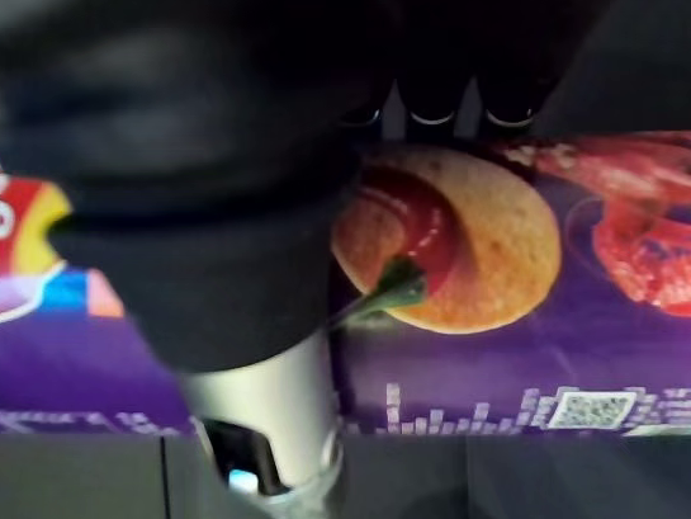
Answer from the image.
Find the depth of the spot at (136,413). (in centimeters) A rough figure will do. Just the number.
9
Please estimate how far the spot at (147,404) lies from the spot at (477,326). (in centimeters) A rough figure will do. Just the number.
7
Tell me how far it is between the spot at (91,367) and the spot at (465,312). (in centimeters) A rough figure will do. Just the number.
8
